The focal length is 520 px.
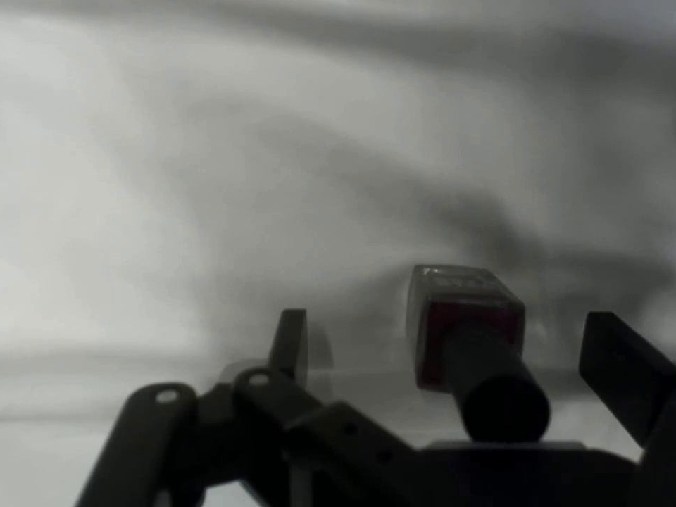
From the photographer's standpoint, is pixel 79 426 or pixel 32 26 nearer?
pixel 32 26

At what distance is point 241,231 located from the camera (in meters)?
0.17

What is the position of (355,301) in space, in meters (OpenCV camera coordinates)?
(0.006, 0.016, 0.174)

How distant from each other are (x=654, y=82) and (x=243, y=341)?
6.06 inches

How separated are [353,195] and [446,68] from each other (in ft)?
0.16

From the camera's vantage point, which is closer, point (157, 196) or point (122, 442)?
point (122, 442)

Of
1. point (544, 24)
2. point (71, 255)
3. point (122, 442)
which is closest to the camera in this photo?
point (122, 442)

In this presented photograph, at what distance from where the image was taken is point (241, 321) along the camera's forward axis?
0.18 meters

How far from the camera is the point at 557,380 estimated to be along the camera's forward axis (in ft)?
0.57

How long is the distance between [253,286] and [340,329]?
33 millimetres

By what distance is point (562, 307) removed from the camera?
16.8 cm

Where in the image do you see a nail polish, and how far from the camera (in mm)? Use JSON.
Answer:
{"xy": [480, 332], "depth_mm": 126}

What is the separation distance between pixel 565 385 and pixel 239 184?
0.420 ft

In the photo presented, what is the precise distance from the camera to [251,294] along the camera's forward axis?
176 mm

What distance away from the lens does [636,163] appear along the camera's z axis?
15.9cm

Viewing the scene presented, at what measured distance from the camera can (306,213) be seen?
17.0 centimetres

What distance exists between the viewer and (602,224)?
163 millimetres

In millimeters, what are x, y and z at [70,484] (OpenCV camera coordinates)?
(-100, 87, 196)
